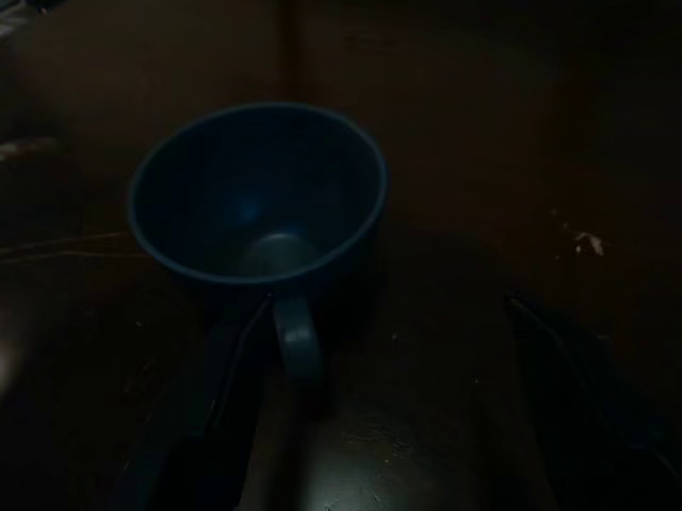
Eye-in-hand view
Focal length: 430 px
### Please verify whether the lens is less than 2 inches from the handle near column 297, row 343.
Nope

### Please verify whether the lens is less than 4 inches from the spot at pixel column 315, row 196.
Nope

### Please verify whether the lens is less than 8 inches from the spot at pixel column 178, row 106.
Nope

